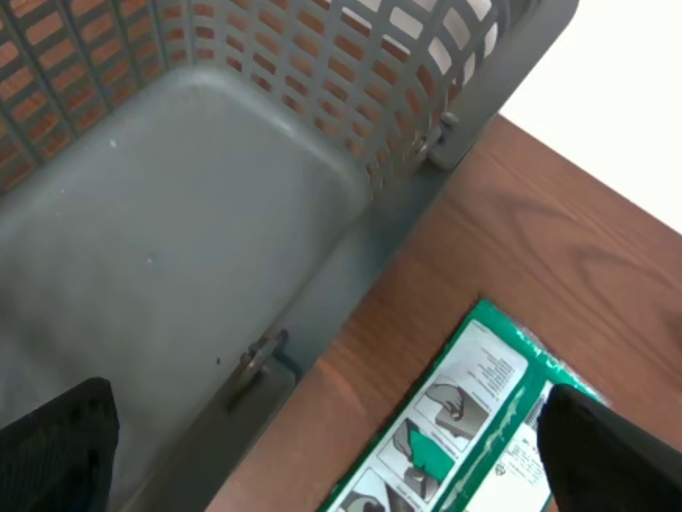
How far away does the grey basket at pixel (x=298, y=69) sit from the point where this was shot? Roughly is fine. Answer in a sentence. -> It's roughly 44 cm from the lens.
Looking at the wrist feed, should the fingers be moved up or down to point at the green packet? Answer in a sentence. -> Shift down, then it points at the green packet.
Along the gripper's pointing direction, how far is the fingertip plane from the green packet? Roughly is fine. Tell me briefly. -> Approximately 20 cm.
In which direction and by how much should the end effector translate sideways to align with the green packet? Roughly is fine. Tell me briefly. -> 9 cm right.
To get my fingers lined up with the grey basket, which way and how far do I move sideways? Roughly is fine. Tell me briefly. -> 3 cm left.
